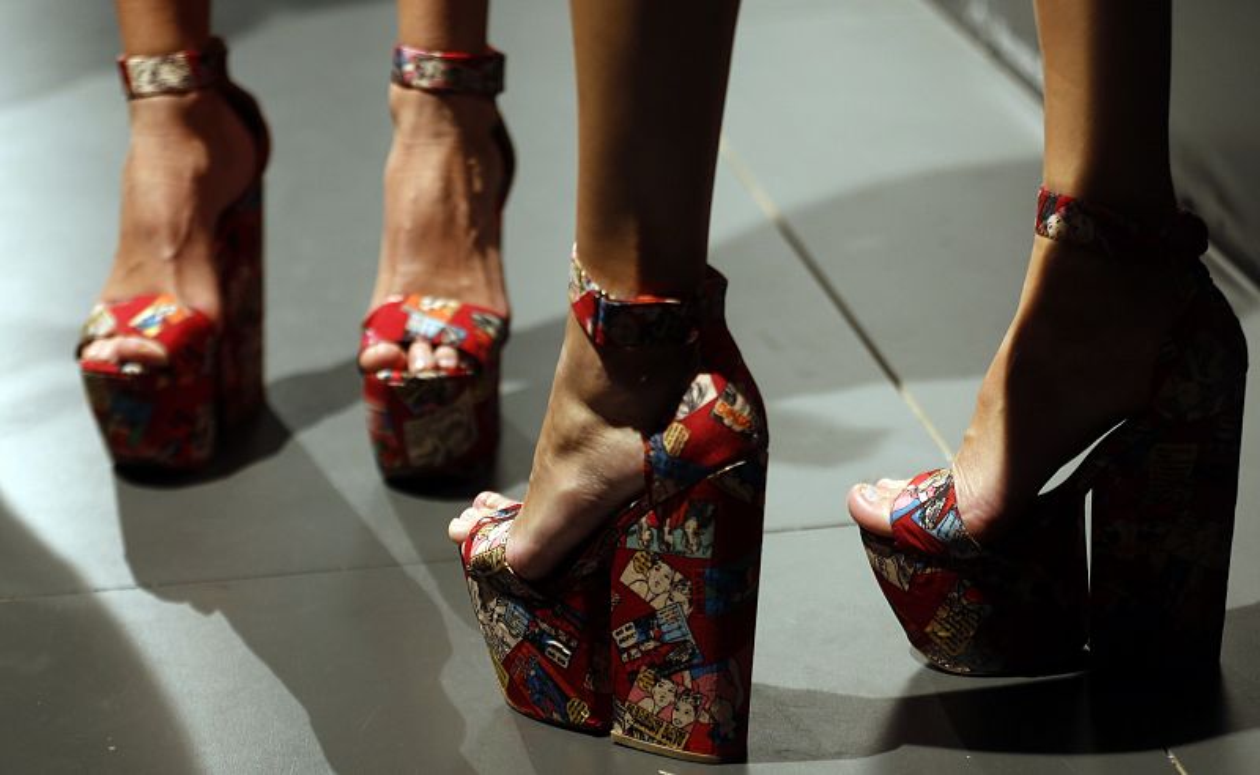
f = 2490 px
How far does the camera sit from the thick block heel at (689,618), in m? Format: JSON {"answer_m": 1.280}
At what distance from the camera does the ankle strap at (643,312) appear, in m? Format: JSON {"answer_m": 1.230}
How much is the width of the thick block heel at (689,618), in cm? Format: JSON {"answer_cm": 7.4}
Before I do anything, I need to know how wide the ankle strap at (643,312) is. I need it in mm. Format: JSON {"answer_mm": 25}
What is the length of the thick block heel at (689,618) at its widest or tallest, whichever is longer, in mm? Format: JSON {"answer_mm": 146}
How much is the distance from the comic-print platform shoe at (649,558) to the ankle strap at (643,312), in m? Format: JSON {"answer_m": 0.131}
